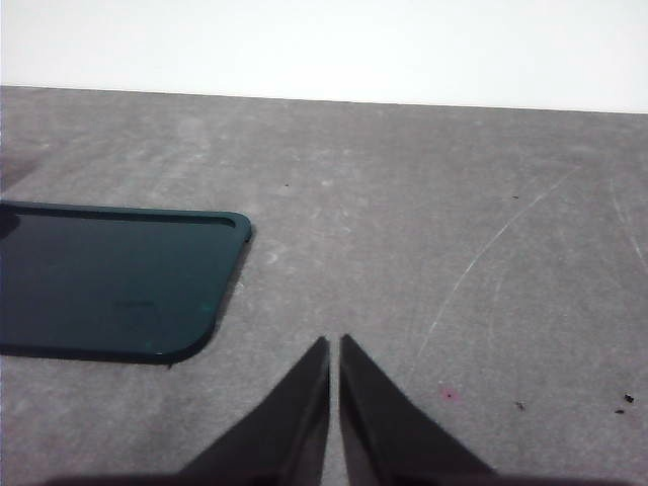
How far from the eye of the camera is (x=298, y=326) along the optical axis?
290 millimetres

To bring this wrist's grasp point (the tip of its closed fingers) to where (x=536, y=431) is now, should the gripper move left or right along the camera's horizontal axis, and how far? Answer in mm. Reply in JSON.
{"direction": "right", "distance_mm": 102}

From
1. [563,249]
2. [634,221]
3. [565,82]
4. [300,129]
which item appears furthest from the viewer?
[565,82]

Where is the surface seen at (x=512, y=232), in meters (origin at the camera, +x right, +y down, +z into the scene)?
(0.154, -0.008, 0.390)

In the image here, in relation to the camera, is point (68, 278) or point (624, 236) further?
point (624, 236)

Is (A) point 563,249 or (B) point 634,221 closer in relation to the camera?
(A) point 563,249

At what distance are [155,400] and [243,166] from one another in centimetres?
29.7

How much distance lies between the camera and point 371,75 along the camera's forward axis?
66.1cm

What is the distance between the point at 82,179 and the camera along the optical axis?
1.497 ft

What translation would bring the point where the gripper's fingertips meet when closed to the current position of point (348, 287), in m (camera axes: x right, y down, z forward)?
(0.011, 0.003, 0.202)

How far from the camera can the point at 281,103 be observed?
26.49 inches

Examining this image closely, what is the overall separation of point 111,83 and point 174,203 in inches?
15.55

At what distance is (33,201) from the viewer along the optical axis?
0.42 m

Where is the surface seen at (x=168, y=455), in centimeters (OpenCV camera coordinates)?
(-7.7, 10.1, 21.7)

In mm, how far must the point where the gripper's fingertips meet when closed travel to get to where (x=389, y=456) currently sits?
54

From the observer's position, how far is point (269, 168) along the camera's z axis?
48.6 cm

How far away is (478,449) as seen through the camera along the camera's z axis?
0.22 meters

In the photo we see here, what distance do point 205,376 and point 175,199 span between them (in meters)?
0.22

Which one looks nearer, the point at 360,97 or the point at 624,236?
the point at 624,236

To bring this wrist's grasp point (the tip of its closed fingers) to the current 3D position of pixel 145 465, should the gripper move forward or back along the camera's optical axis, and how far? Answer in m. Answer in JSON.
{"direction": "forward", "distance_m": 0.090}

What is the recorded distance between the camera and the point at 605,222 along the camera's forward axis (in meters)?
0.41

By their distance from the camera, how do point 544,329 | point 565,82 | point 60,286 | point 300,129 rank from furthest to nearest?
point 565,82, point 300,129, point 60,286, point 544,329

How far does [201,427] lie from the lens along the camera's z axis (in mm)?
230

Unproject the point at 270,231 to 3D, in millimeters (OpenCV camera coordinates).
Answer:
(-52, -9, 384)

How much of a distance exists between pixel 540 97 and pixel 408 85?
0.617 ft

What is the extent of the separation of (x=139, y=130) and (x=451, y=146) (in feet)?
1.26

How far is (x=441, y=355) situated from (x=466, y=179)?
0.828ft
